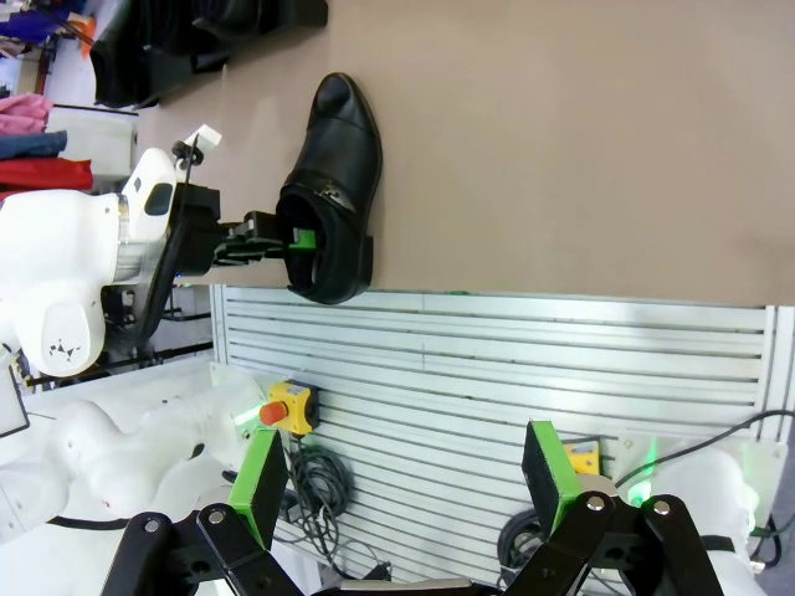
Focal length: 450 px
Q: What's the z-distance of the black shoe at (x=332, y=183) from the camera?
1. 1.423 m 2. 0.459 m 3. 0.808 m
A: 2
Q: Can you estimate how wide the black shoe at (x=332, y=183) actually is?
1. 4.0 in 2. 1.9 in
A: 1
